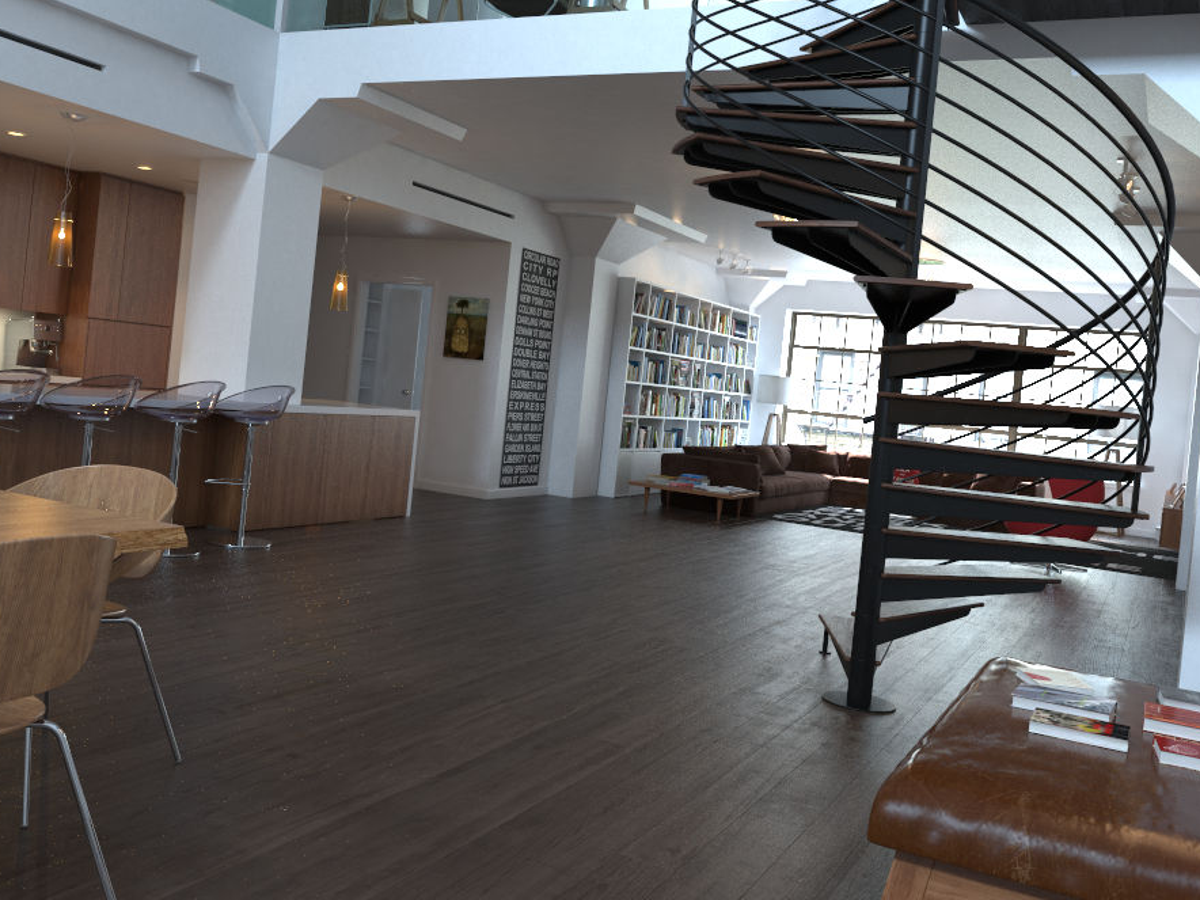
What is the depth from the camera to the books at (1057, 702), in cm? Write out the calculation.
Edge pixels: (1011, 694), (1116, 710)
Physical size across the line of sight ≈ 29.0 cm
Apparent size = sqrt((1116 - 1011)^2 + (710 - 694)^2) = 106 px
Focal length ≈ 1200 px
Distance from the camera = focal length * physical size / apparent size = 1200 * 29.0 / 106 = 328.3 cm
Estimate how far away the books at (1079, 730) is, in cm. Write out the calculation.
Edge pixels: (1030, 718), (1128, 739)
Physical size across the line of sight ≈ 25.3 cm
Apparent size = sqrt((1128 - 1030)^2 + (739 - 718)^2) = 100 px
Distance from the camera = focal length * physical size / apparent size = 1200 * 25.3 / 100 = 303.6 cm
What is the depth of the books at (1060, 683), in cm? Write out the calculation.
Edge pixels: (1015, 672), (1094, 688)
Physical size across the line of sight ≈ 24.2 cm
Apparent size = sqrt((1094 - 1015)^2 + (688 - 672)^2) = 81 px
Distance from the camera = focal length * physical size / apparent size = 1200 * 24.2 / 81 = 358.5 cm
